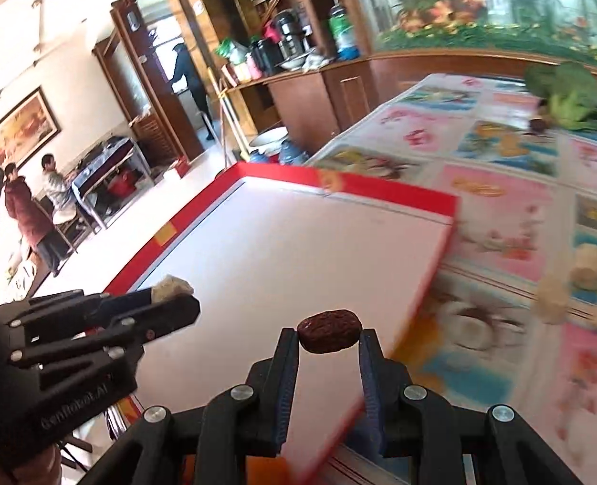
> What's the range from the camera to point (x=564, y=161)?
Around 21.0 centimetres
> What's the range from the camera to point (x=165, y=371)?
Around 18.4 centimetres
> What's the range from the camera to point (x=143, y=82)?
Around 270.4 centimetres
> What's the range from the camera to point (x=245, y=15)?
Around 155.7 centimetres
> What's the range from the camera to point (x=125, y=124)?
Around 378.4 centimetres
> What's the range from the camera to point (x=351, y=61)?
Around 117.6 centimetres
